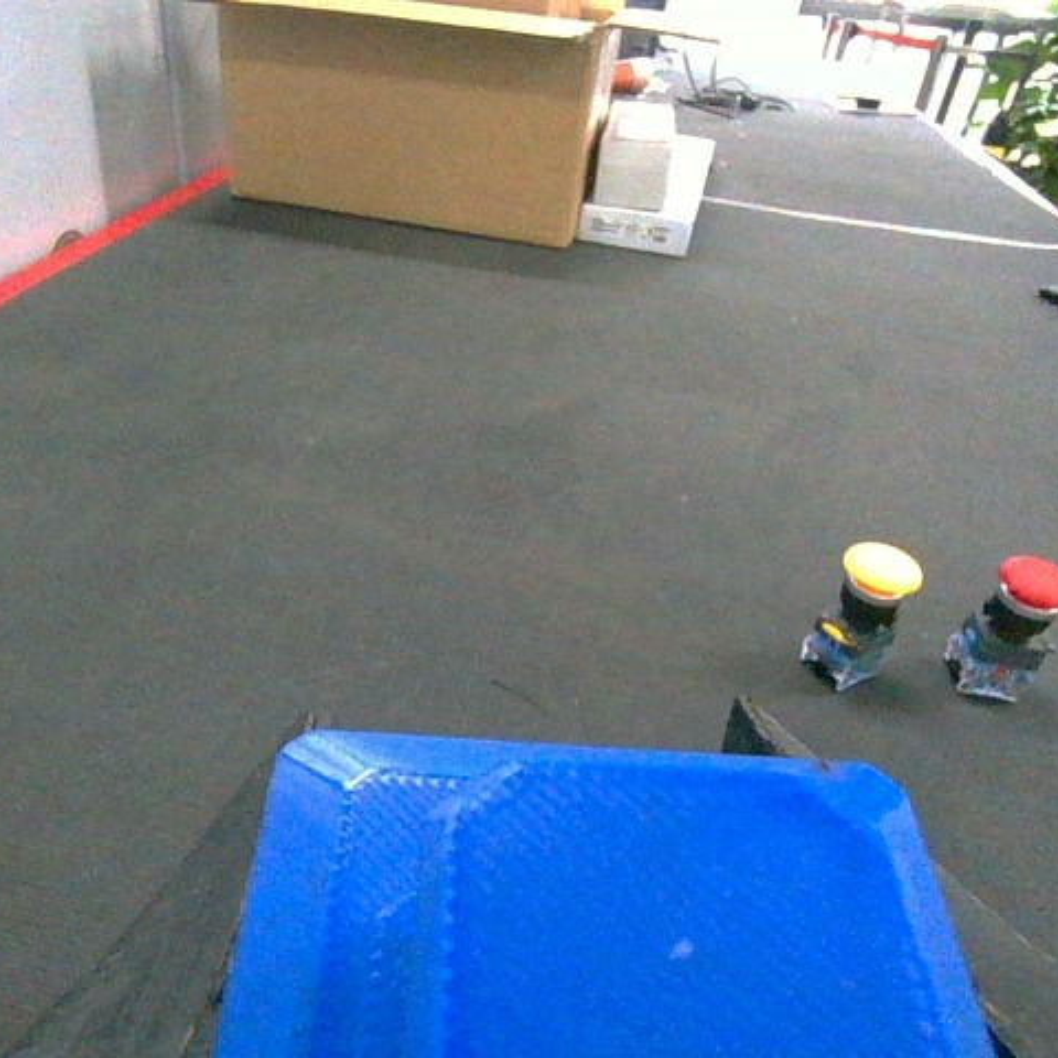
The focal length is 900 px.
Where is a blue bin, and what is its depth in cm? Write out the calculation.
Pixel: (461, 898)
Endpoints: (247, 894), (940, 894)
Apparent span = 940 - 247 = 693 px
Physical span ≈ 4.9 cm
Depth = focal length × physical span / apparent span = 900 × 4.9 / 693 = 6.4 cm
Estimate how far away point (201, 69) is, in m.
1.223
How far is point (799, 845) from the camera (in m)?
0.064
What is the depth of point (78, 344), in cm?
79.7
